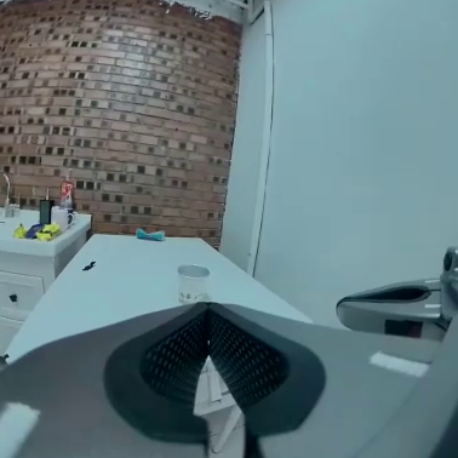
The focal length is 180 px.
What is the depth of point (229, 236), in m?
1.147
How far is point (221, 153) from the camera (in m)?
1.174
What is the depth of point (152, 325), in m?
0.080
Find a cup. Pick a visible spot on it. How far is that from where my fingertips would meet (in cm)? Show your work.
Where the fingertips would meet: at (219, 297), depth ~ 11.0 cm
Cup: at (192, 282), depth ~ 36.5 cm
Forward = object depth - fingertip depth = 36.5 - 11.0 = 25.5 cm
Right of the fingertips ~ -3.9 cm
Down from the fingertips ~ 9.2 cm
Total distance = sqrt(forward**2 + right**2 + down**2) = sqrt(25.5**2 + (-3.9)**2 + 9.2**2) = 27.4 cm
